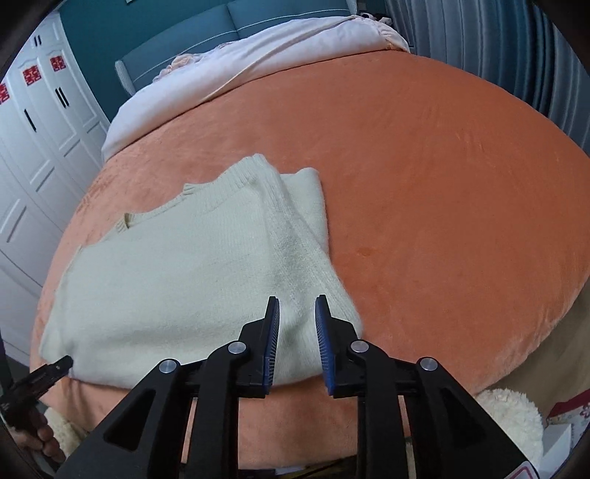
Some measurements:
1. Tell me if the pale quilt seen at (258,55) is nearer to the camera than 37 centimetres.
No.
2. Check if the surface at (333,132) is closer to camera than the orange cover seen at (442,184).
No.
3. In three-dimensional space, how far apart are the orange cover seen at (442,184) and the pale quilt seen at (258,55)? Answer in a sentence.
I get 99.1 centimetres.
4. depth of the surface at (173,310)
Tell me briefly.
Around 17.1 centimetres.
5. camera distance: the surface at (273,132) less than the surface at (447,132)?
No.
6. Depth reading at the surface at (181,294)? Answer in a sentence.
Its depth is about 18.3 centimetres.
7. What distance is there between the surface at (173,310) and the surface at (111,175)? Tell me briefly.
Close to 79.9 centimetres.
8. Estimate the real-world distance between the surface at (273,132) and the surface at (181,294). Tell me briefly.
roughly 33.8 centimetres
